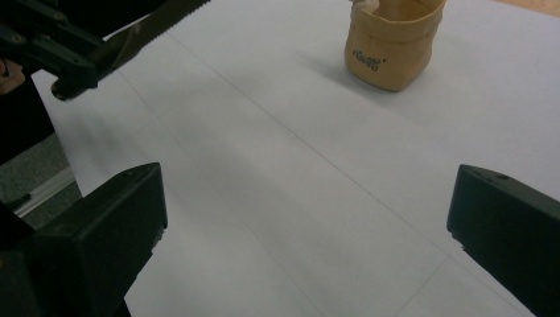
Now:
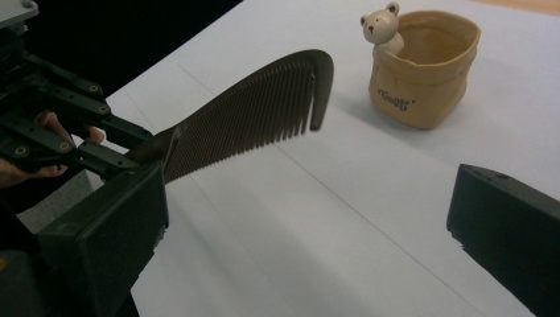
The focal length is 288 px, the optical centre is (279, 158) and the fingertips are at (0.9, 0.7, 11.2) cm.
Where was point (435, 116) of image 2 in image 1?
[402, 77]
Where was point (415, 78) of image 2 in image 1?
[387, 35]
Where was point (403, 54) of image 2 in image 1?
[378, 14]
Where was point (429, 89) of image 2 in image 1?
[399, 47]
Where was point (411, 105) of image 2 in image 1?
[382, 64]
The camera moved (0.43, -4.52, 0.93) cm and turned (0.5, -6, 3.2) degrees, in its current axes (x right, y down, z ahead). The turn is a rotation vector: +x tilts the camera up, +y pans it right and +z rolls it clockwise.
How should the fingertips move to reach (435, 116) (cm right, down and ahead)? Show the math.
Match in image 1: (402, 77)
Lens distortion: small
With the camera's turn undone = (402, 77) rotated by (-0.5, 6, -3.2) degrees = (434, 68)
Parallax in y = 68 - 116 = -48 px
Pixels from centre = 68 - 158 = -90 px
Depth = (focal length * move down - pixels from centre * move ahead) / parallax = (288 * (-4.52) - (-90) * 0.93) / (-48) = (-1301.76 - (-83.7)) / (-48) = -1218.06 / (-48) = 25.4 cm
Right of the camera = (x - centre x) * depth / focal length = (435 - 279) * 25.4 / 288 = 13.8 cm
Down from the camera = (y - centre y) * depth / focal length = (116 - 158) * 25.4 / 288 = -3.7 cm
From the fingertips = (right, down, depth) - fingertips = (13.8, -3.7, 25.4) - (0.9, 0.7, 11.2) = (12.9, -4.4, 14.2) cm
Would the fingertips close on that exact spot? no
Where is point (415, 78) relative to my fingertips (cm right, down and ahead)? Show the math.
Match in image 1: (387, 35)
Lens distortion: small
With the camera's turn undone = (387, 35) rotated by (-0.5, 6, -3.2) degrees = (415, 26)
Parallax in y = 26 - 78 = -52 px
Pixels from centre = 26 - 158 = -132 px
Depth = (focal length * move down - pixels from centre * move ahead) / parallax = (288 * (-4.52) - (-132) * 0.93) / (-52) = (-1301.76 - (-122.76)) / (-52) = -1179 / (-52) = 22.7 cm
Right of the camera = (x - centre x) * depth / focal length = (415 - 279) * 22.7 / 288 = 10.7 cm
Down from the camera = (y - centre y) * depth / focal length = (78 - 158) * 22.7 / 288 = -6.3 cm
From the fingertips = (right, down, depth) - fingertips = (10.7, -6.3, 22.7) - (0.9, 0.7, 11.2) = (9.8, -7.0, 11.5) cm
Would the fingertips close on that exact spot? no
